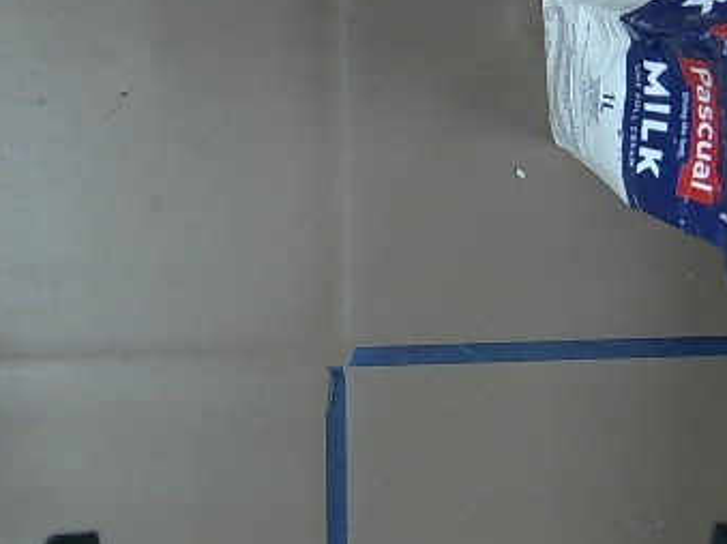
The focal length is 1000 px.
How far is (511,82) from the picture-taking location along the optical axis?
44.2 centimetres

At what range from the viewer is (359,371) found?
482 mm

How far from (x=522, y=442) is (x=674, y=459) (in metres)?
0.077

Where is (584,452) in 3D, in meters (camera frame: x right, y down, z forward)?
(0.108, 0.089, 0.503)

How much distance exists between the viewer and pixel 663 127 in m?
0.318

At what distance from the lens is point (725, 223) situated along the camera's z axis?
288 mm

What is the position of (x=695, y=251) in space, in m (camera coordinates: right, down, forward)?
(0.155, -0.010, 0.472)

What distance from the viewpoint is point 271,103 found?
438mm

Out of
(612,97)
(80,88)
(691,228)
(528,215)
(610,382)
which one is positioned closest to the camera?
(691,228)

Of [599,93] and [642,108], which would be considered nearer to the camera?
[642,108]

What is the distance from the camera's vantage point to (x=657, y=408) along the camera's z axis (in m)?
0.498

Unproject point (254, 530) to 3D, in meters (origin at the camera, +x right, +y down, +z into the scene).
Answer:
(-0.055, 0.128, 0.506)

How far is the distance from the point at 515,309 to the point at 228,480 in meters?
0.163

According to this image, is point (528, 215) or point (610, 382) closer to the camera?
point (528, 215)

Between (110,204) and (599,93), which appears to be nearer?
(599,93)

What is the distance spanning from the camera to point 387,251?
0.463 metres

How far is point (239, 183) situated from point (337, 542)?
0.191 m

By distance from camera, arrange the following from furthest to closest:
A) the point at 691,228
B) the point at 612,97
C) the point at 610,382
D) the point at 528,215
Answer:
the point at 610,382 → the point at 528,215 → the point at 612,97 → the point at 691,228

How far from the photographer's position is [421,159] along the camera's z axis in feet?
1.478

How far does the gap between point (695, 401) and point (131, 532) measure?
28.4cm

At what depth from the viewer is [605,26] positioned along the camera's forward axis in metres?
0.344

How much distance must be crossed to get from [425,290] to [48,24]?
0.208 m

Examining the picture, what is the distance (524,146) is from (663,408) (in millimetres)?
150
